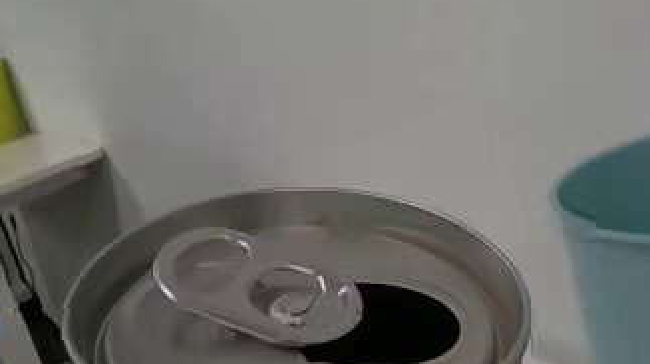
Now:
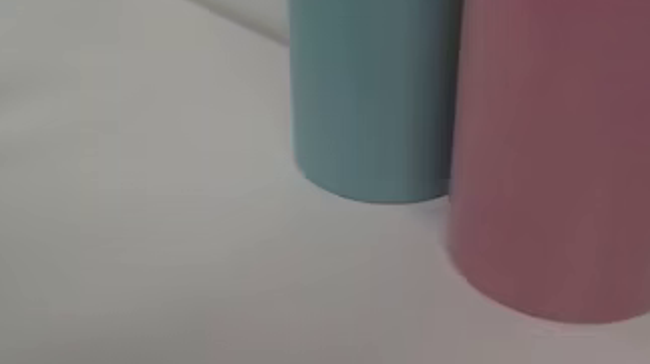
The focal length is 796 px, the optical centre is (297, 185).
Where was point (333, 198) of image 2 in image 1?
out of view
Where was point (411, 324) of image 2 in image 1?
out of view
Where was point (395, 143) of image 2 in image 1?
out of view
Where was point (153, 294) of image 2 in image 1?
out of view
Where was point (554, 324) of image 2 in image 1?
out of view
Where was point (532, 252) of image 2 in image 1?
out of view
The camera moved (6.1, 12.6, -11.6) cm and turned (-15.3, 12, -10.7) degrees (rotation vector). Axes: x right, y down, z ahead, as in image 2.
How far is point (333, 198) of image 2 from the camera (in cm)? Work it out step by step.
In image 1: out of view, so can't triangulate
Depth ~ 59.8 cm
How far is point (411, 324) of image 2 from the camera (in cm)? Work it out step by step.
In image 1: out of view, so can't triangulate
Depth ~ 47.9 cm
